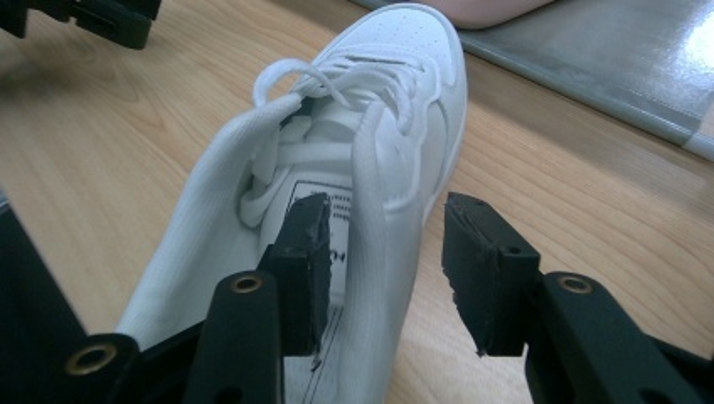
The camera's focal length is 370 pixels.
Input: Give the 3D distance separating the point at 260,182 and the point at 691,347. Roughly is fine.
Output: 20 cm
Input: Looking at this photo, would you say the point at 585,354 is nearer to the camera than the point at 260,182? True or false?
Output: True
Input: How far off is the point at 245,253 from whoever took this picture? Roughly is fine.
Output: 16 cm
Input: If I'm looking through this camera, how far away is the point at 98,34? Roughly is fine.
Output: 24 cm
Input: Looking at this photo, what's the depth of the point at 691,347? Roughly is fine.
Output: 16 cm
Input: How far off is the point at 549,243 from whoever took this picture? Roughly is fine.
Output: 19 cm
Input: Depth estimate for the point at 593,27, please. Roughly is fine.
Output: 29 cm
